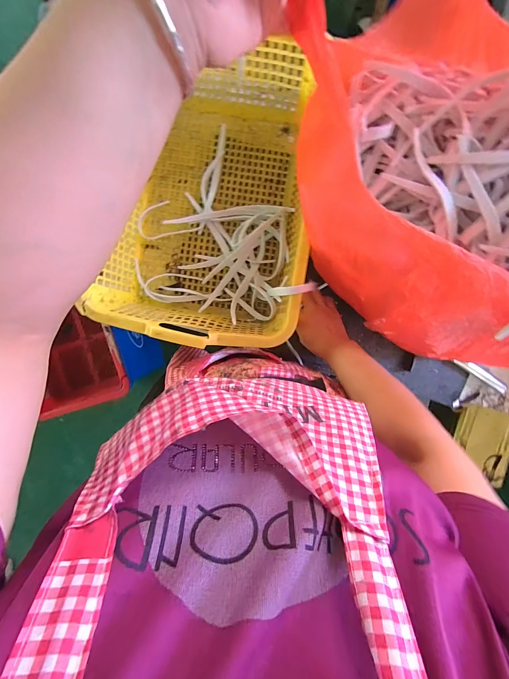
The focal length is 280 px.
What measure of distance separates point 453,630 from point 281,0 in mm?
371

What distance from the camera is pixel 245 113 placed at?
53.9 centimetres

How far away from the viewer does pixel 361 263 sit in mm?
366

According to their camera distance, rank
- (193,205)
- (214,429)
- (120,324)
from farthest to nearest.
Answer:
(193,205) → (120,324) → (214,429)

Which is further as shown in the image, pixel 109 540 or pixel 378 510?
pixel 378 510

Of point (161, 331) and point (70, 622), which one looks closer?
point (70, 622)

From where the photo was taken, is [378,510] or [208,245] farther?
[208,245]

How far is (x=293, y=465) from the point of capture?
19.0 cm

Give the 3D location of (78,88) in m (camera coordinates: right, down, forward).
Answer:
(-0.088, -0.126, 0.141)

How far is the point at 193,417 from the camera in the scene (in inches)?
7.41

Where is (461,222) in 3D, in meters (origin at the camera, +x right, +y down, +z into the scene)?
(0.271, -0.152, 0.367)

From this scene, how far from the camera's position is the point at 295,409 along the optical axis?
0.814 ft

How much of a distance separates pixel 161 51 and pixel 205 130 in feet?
1.571

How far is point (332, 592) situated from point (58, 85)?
0.297 meters

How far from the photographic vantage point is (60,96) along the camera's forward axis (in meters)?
0.140

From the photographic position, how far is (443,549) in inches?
7.03

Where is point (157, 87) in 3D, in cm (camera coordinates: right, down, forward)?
(-5.2, -13.7, 15.3)

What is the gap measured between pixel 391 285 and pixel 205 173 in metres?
0.417

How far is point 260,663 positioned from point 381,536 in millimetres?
86

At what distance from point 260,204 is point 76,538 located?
22.12 inches

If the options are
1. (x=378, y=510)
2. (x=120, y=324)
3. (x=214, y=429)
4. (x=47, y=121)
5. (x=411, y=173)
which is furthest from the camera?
(x=120, y=324)

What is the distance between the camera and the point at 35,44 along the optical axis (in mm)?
132

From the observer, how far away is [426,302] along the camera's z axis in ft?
1.117
